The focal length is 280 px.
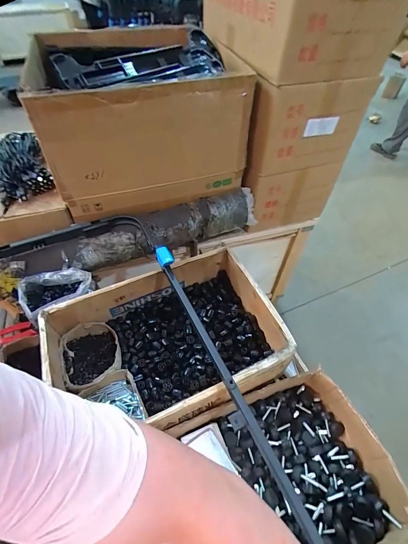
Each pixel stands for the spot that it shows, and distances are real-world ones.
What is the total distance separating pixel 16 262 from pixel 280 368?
72.8cm

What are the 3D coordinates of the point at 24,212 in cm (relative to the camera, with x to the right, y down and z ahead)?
(-52.8, -17.6, 82.6)

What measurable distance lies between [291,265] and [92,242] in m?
0.954

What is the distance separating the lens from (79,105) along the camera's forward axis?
663mm

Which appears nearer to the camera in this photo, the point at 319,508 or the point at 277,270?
the point at 319,508

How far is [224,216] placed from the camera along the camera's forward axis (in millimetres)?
941

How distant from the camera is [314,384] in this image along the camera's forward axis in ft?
2.218

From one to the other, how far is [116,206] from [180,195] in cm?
20.6

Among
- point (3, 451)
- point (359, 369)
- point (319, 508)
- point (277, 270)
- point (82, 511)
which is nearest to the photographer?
point (3, 451)

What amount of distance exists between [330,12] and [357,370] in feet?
5.565

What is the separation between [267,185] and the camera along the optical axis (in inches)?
37.49

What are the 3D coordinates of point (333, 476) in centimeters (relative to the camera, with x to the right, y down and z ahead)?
(27.5, 43.3, 59.6)

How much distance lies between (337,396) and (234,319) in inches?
11.92

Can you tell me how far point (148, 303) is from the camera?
32.51 inches

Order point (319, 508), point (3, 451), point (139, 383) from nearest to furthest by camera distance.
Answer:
point (3, 451)
point (319, 508)
point (139, 383)

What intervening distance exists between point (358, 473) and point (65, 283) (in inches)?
32.50

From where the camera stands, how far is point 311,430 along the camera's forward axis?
0.633m

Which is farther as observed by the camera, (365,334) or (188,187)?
(365,334)

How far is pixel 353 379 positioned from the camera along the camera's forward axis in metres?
1.677

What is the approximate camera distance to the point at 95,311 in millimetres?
752

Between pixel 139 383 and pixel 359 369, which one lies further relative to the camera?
pixel 359 369

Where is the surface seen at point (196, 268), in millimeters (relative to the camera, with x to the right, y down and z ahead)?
(-21, -10, 817)

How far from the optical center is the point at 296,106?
0.765 metres
